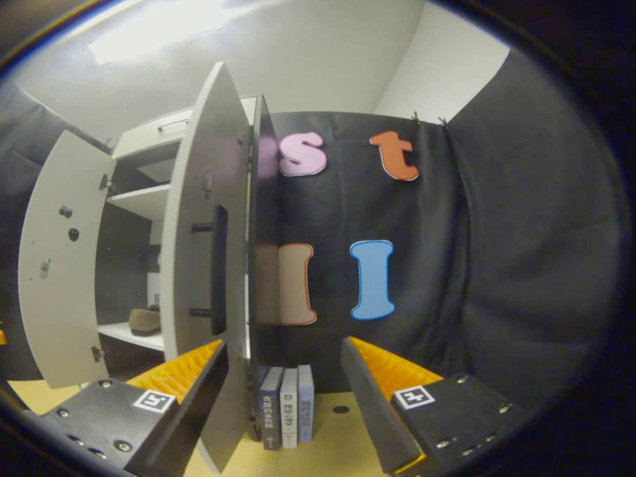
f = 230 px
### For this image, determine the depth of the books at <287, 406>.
14.1 inches

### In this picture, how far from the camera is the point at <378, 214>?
32.5 inches

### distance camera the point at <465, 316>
30.4 inches

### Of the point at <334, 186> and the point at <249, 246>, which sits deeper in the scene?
The point at <334, 186>

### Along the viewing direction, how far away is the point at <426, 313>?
30.4 inches

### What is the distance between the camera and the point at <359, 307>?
29.9 inches

